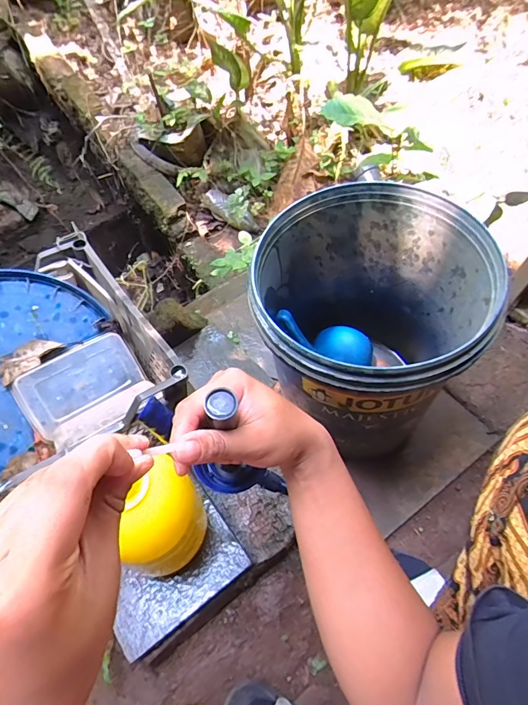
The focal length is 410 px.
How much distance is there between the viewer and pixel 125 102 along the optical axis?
1742 mm

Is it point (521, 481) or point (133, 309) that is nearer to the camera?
point (521, 481)

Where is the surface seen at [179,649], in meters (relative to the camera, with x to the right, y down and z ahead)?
(-0.124, 0.435, 0.590)

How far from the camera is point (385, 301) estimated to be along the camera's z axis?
0.72 meters

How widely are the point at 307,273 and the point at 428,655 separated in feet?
1.77

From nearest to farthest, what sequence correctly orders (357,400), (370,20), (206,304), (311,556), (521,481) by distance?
(521,481), (311,556), (357,400), (206,304), (370,20)

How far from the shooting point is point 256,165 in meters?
1.58

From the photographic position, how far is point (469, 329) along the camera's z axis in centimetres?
55.1

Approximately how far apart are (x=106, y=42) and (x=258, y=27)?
76.3 centimetres

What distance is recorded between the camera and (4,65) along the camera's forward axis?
1.79 m

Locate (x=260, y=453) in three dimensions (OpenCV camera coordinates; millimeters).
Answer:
(-2, 76, 306)

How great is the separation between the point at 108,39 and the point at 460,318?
2.09m

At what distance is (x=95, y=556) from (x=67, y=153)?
93.09 inches

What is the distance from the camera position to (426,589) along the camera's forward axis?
588 millimetres

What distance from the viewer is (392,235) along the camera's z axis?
630 millimetres

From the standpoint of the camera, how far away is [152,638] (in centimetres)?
54.5

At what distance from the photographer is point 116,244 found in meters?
2.25

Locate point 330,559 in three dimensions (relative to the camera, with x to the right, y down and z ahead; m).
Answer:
(0.056, 0.173, 0.336)

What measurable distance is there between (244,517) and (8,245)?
6.948 feet

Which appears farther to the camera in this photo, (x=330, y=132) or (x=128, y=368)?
(x=330, y=132)

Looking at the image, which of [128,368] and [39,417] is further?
[128,368]

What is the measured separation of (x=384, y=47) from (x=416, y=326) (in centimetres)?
192.8

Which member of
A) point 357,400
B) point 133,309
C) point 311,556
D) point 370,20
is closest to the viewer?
point 311,556
